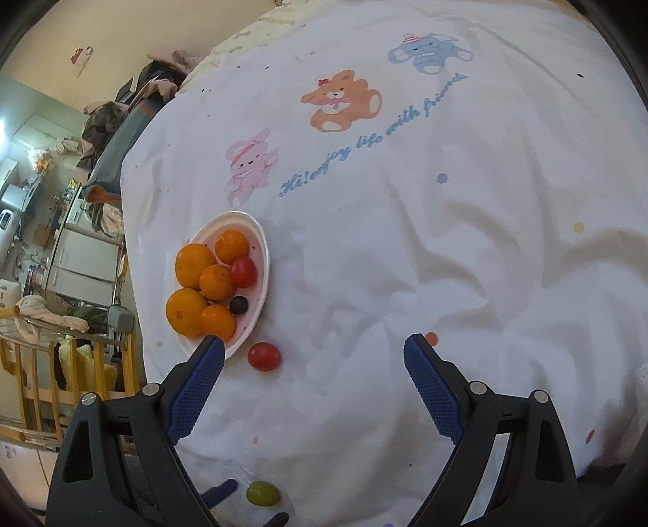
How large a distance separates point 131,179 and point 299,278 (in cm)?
52.0

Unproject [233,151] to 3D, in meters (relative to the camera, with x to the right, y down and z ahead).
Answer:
(-0.140, -0.204, 0.383)

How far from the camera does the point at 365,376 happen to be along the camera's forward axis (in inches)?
7.13

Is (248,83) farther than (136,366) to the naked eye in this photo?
No

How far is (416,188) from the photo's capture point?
0.654 ft

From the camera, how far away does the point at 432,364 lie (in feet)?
0.277

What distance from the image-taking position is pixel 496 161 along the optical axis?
6.11 inches

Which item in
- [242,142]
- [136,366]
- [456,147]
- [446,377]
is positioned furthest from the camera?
[136,366]

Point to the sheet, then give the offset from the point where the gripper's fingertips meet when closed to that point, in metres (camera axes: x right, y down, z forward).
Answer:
(405,264), offset (0.073, -0.041, 0.064)

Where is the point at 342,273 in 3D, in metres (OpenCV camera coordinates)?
(0.025, 0.003, 0.221)

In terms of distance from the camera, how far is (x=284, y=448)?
0.188m

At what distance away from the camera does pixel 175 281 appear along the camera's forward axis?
1.163 ft

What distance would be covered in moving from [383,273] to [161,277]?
1.199 feet

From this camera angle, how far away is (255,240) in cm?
28.8

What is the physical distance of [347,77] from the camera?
28.7 centimetres

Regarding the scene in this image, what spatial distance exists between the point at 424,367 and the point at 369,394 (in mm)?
99

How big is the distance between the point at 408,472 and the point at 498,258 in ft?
0.576

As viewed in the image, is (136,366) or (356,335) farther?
(136,366)
